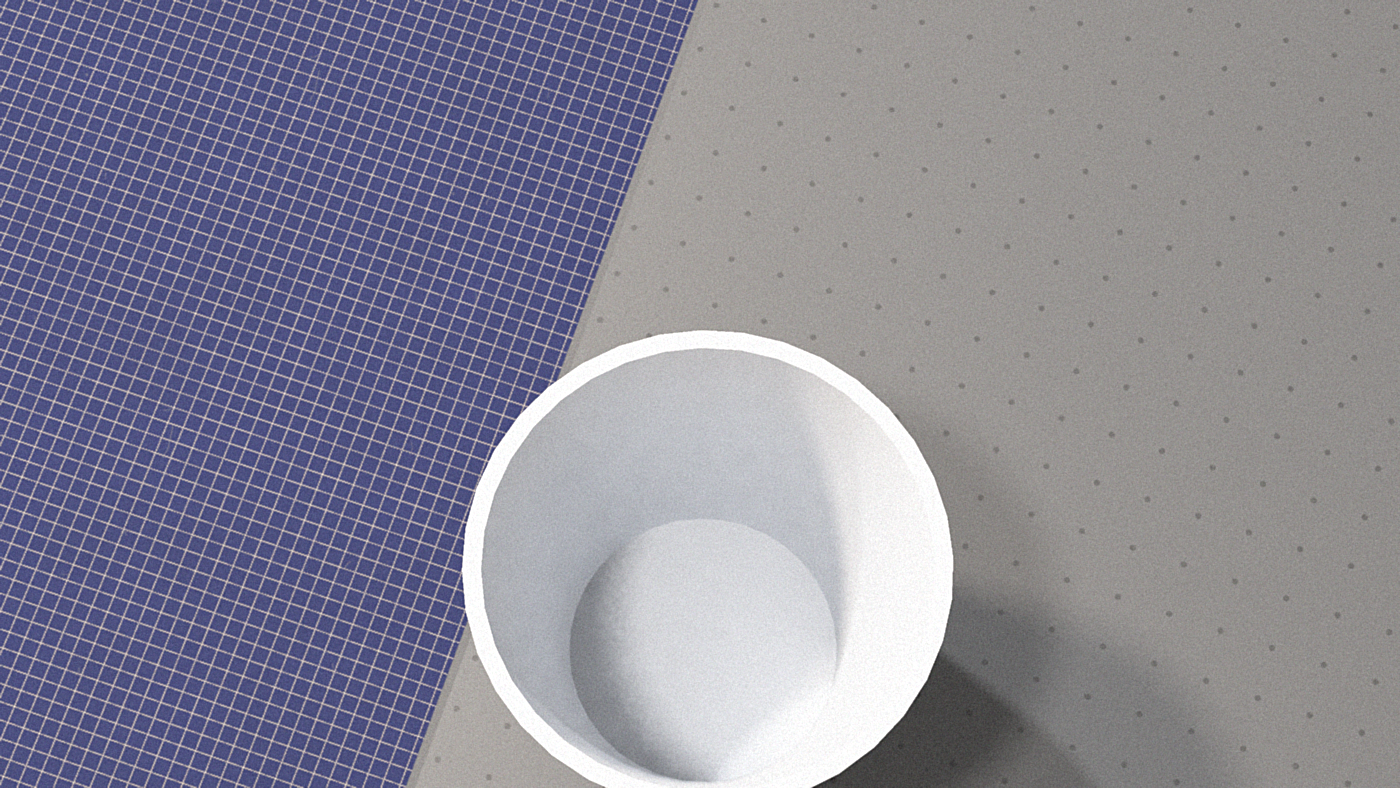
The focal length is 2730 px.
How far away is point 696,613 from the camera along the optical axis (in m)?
0.531

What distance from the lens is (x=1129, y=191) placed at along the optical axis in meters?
0.562

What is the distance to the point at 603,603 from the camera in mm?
532

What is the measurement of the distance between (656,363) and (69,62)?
1022mm

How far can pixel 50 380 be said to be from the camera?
1.379 metres

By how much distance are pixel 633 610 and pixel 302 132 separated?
92.6 cm

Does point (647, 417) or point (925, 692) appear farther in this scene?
point (925, 692)

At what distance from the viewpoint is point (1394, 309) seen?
0.555m

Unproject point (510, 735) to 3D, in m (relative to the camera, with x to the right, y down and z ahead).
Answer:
(-0.037, 0.066, 0.528)

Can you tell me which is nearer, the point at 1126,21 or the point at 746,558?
the point at 746,558

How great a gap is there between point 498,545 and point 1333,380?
0.183 meters

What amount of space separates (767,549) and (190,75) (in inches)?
37.62

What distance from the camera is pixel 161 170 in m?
1.412

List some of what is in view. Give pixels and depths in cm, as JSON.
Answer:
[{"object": "cup", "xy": [707, 566], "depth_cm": 53.4}]

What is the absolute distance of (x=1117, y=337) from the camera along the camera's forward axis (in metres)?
0.553

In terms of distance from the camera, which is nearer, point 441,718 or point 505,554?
point 505,554

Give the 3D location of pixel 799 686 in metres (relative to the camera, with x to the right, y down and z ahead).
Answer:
(0.019, 0.056, 0.527)

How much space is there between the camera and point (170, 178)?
141.1cm
